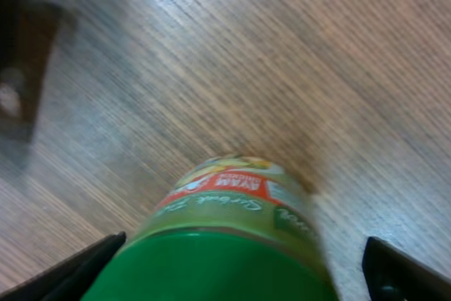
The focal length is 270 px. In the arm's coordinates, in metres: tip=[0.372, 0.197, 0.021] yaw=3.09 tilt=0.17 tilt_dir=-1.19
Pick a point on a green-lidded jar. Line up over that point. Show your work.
Green-lidded jar: at (224, 245)
Going straight down, the gripper lands at: (248, 205)
Error right in the picture ≈ -0.001 m
Error up in the picture ≈ 0.024 m (measured in the arm's xy plane; from this camera angle, the point appears below the landing spot)
Picture right, in the arm's axes = (cos(yaw), sin(yaw)) = (cos(3.09), sin(3.09)) = (-0.999, 0.052)
Picture up, in the arm's axes = (-sin(yaw), cos(yaw)) = (-0.052, -0.999)
Move = error right * picture right + error up * picture up = -0.001 * (-0.999, 0.052) + 0.024 * (-0.052, -0.999) = (0.000, -0.024) m
New position = tip + move = (0.372, 0.197) + (0.000, -0.024) = (0.372, 0.173) m
Distance to move = sqrt(0.000^2 + (-0.024)^2) = 0.024 m
Already lined up (within 0.02 m)? 0.024 >= 0.02, so no
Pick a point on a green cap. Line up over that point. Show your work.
Green cap: at (204, 266)
Going straight down, the gripper lands at: (248, 205)
Error right in the picture ≈ -0.005 m
Error up in the picture ≈ 0.022 m (measured in the arm's xy plane; from this camera angle, the point appears below the landing spot)
Picture right, in the arm's axes = (cos(yaw), sin(yaw)) = (cos(3.09), sin(3.09)) = (-0.999, 0.052)
Picture up, in the arm's axes = (-sin(yaw), cos(yaw)) = (-0.052, -0.999)
Move = error right * picture right + error up * picture up = -0.005 * (-0.999, 0.052) + 0.022 * (-0.052, -0.999) = (0.004, -0.022) m
New position = tip + move = (0.372, 0.197) + (0.004, -0.022) = (0.376, 0.175) m
Distance to move = sqrt(0.004^2 + (-0.022)^2) = 0.022 m
Already lined up (within 0.02 m)? 0.022 >= 0.02, so no
